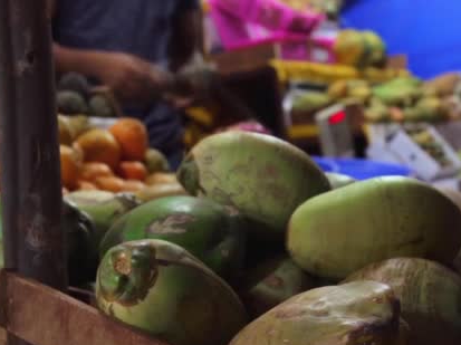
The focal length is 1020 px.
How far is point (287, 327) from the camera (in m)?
1.17
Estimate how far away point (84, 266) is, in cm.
146.6
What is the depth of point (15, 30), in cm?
120.4
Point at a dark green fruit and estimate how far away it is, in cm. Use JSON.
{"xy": [169, 297], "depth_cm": 121.2}
